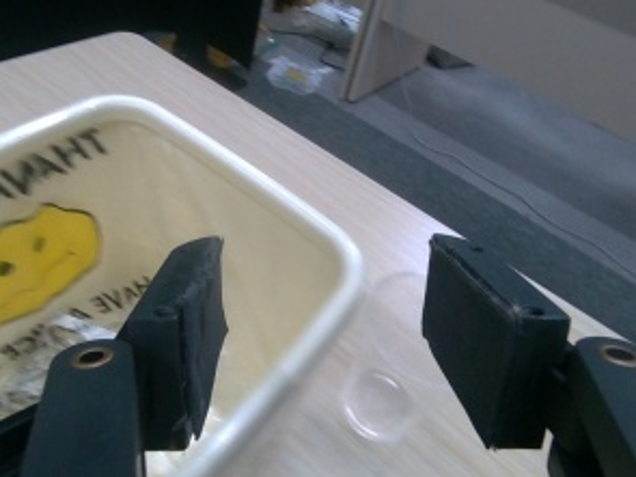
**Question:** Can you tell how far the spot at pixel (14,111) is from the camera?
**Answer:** Roughly 423 millimeters.

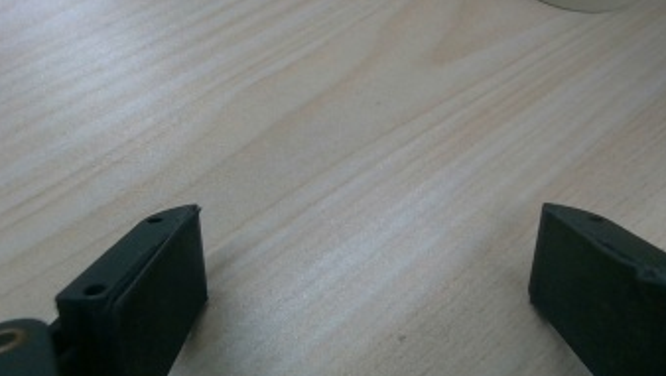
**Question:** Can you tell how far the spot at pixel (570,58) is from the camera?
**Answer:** Roughly 148 millimeters.

